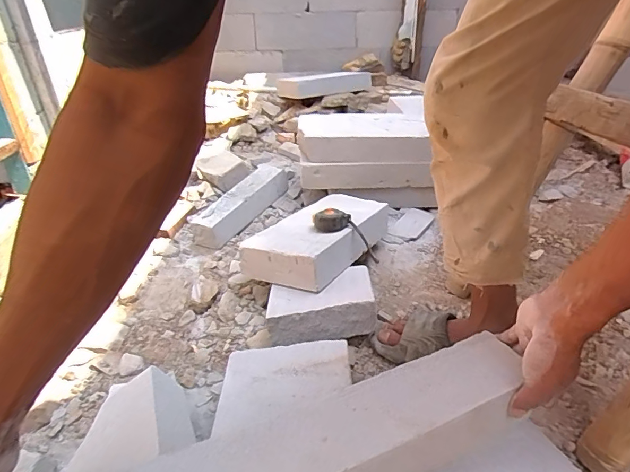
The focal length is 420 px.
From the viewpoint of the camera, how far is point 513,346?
0.49m

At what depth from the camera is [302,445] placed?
385 mm

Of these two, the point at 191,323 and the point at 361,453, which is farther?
the point at 191,323

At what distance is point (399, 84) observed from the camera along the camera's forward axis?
2351mm

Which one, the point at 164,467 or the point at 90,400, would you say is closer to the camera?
the point at 164,467

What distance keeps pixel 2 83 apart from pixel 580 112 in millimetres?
1451

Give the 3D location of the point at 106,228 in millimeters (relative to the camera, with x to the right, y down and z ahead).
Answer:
(-137, -5, 277)

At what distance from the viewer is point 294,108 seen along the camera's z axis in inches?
74.93

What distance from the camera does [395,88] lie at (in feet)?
7.51

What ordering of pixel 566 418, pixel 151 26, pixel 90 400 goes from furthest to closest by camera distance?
pixel 90 400
pixel 566 418
pixel 151 26

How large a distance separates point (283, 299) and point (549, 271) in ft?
2.15

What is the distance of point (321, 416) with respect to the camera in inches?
16.30

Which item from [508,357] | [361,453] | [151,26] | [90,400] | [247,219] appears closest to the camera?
[151,26]

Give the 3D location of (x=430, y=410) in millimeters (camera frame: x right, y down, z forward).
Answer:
(116, 175, 413)

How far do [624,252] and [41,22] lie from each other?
5.795 ft

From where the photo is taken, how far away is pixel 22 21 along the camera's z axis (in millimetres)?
1321

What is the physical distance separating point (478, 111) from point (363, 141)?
67.0cm

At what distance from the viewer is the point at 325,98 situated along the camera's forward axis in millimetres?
1877

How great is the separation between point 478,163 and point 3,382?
0.50m

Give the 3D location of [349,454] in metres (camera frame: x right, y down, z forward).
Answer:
(0.032, 0.198, 0.376)

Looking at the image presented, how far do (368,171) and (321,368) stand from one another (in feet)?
2.12

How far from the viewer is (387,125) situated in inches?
46.75

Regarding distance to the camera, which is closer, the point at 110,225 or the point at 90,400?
the point at 110,225
